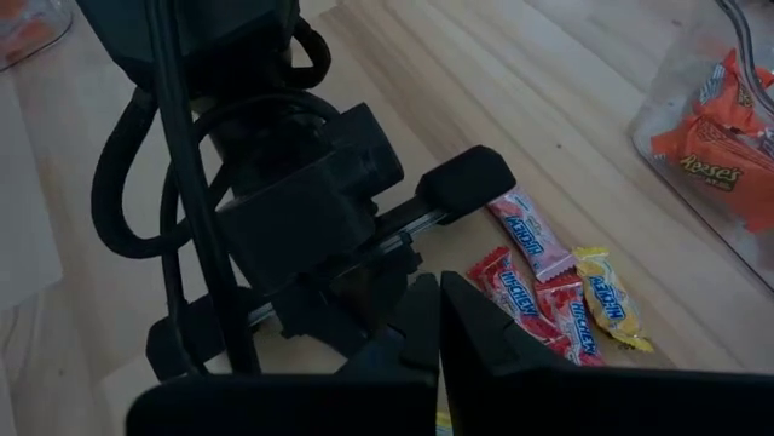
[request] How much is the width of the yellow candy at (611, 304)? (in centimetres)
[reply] 2.0 cm or so.
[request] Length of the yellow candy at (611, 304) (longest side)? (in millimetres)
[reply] I make the yellow candy at (611, 304) about 56 mm.
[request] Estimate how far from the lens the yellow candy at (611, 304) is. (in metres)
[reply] It's 0.200 m away.
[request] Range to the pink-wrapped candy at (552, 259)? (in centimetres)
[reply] 22.0 cm or so.
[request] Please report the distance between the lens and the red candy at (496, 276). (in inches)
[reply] About 8.5 in.
